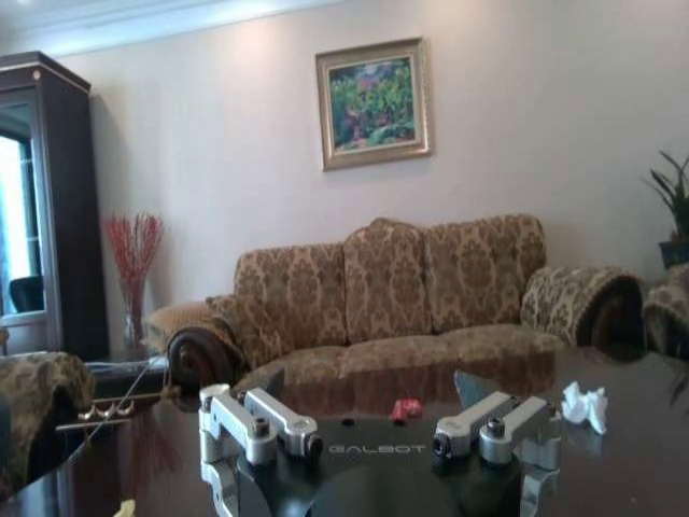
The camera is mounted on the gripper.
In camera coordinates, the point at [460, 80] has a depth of 259 cm.
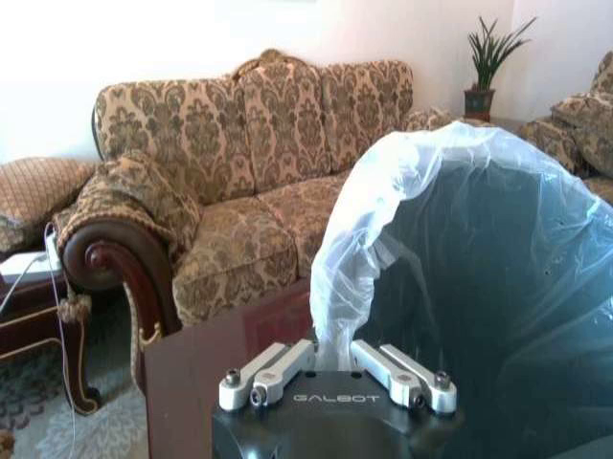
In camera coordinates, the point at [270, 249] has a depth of 139 cm.
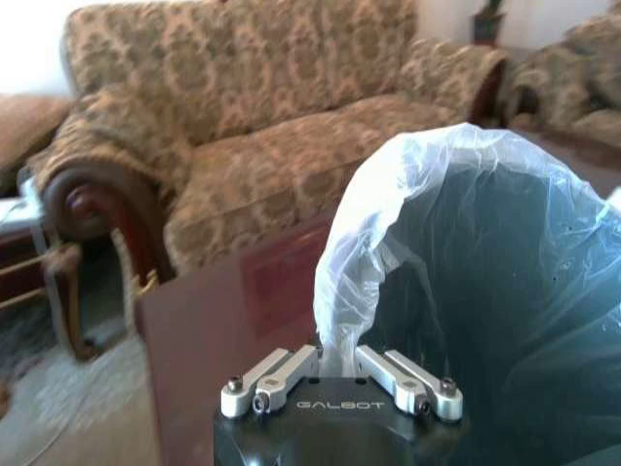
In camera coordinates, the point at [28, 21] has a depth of 153 cm.
